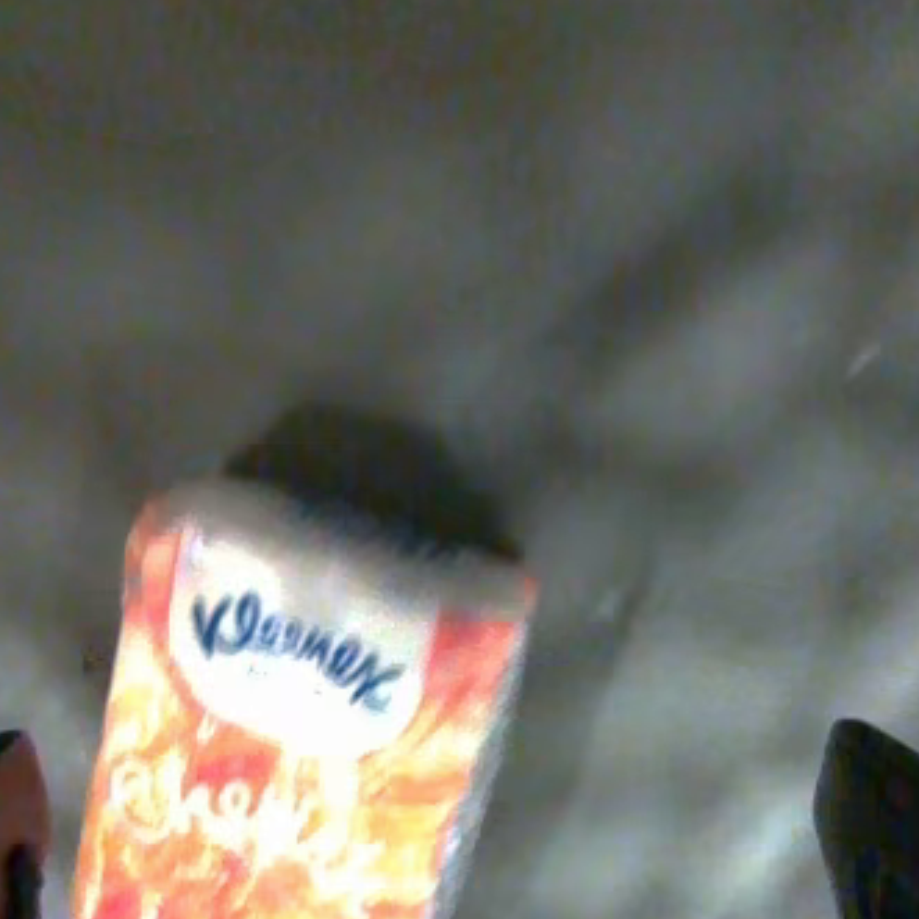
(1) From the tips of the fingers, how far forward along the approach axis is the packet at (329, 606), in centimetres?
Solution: 2.3
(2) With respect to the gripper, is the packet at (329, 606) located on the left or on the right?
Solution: left
